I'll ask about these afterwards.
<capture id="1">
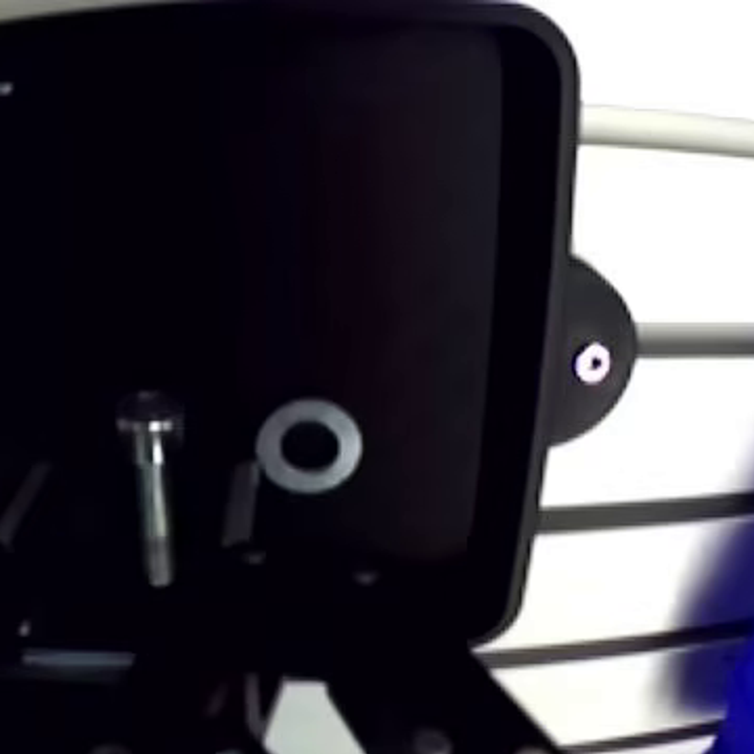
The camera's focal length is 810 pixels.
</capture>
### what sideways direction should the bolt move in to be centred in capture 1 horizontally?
Right

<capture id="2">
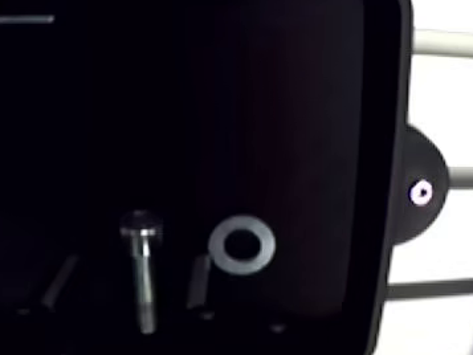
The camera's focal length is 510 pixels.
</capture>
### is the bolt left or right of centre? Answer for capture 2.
Left

